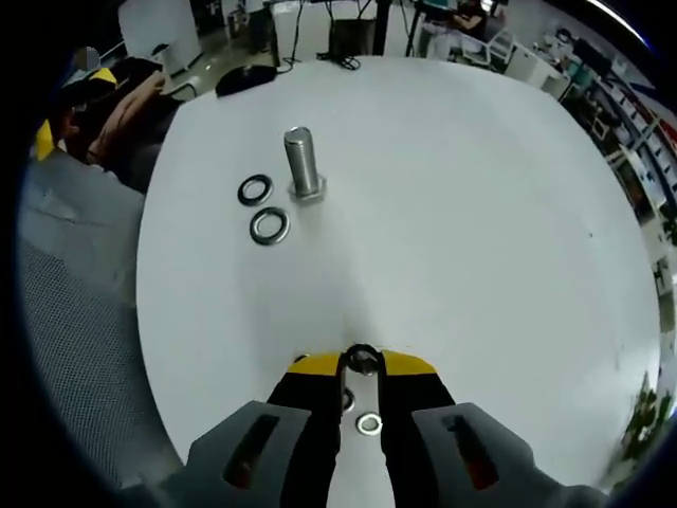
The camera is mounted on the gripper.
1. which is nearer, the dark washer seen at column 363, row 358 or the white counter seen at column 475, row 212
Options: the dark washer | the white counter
the dark washer
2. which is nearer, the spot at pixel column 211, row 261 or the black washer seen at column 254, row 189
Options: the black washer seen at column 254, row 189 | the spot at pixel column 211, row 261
the spot at pixel column 211, row 261
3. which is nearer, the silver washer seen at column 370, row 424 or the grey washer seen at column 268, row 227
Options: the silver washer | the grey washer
the silver washer
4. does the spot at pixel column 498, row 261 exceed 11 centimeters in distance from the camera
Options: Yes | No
Yes
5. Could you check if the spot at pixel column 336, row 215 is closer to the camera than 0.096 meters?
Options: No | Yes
No
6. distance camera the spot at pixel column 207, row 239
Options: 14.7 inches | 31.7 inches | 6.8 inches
6.8 inches
